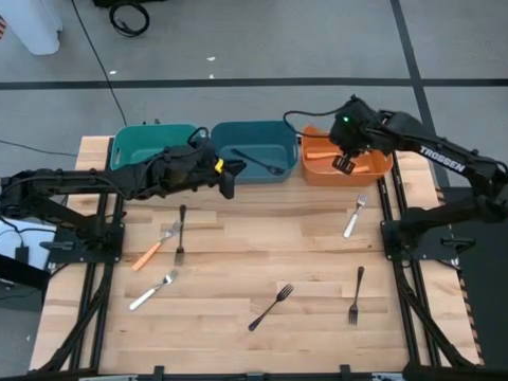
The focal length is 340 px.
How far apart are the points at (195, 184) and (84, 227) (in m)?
0.34
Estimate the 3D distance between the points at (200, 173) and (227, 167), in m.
0.06
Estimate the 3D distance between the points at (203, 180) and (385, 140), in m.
0.41
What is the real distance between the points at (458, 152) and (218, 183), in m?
0.49
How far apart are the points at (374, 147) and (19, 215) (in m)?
0.78
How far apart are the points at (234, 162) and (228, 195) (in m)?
0.12
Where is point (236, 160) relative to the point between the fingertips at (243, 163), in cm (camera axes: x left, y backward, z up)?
1.8, 0.5, 0.7
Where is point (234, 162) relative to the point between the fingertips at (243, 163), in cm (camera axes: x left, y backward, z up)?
2.3, 0.4, 0.2
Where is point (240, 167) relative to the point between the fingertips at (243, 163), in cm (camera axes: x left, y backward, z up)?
0.7, 2.0, -1.2
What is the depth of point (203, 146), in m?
0.73
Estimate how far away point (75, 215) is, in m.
0.84
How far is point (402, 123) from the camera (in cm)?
71.0
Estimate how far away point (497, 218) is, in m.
0.67
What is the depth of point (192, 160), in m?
0.77
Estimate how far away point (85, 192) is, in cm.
69.6
